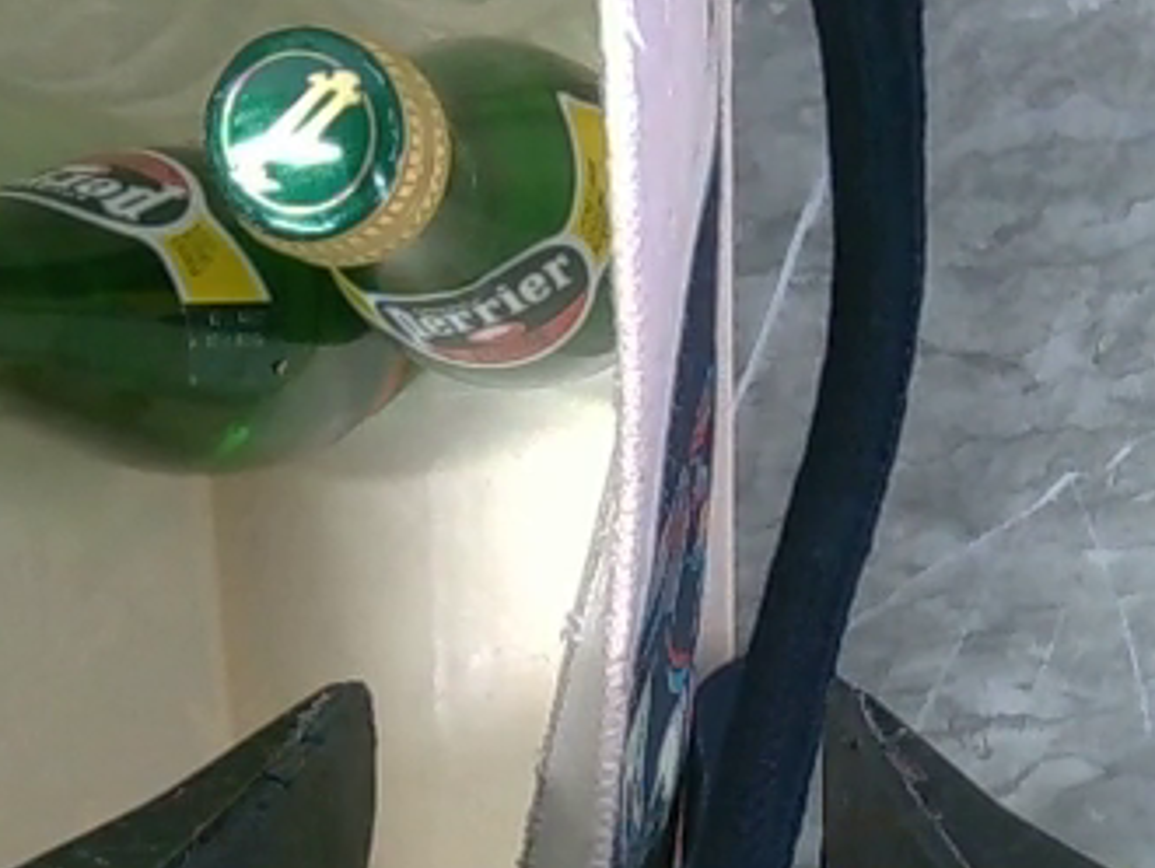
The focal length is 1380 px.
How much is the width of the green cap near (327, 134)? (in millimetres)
29mm
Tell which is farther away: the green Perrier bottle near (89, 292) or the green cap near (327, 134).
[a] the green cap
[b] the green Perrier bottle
b
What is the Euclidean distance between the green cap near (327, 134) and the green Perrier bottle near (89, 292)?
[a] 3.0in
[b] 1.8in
a
